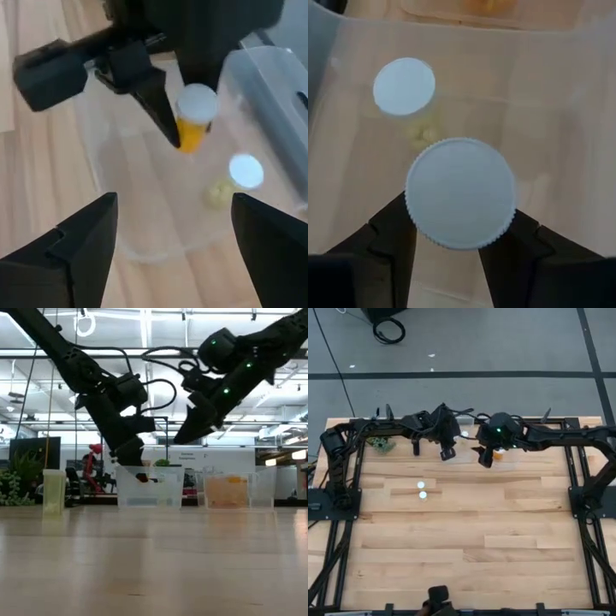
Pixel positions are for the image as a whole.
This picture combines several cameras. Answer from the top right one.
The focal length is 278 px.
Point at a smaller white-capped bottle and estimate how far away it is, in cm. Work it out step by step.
Location: (403, 86)
Edge pixels: (379, 108), (433, 101)
Size in pixels = sqrt((433 - 379)^2 + (108 - 101)^2) = 54 px
Real size ≈ 2.2 cm
Depth = focal length * real size / size in pixels = 278 * 2.2 / 54 = 11.3 cm
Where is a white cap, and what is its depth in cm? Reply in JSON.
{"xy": [460, 193], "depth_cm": 6.5}
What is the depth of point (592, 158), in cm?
15.6
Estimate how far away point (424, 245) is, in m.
0.160
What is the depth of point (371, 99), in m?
0.185
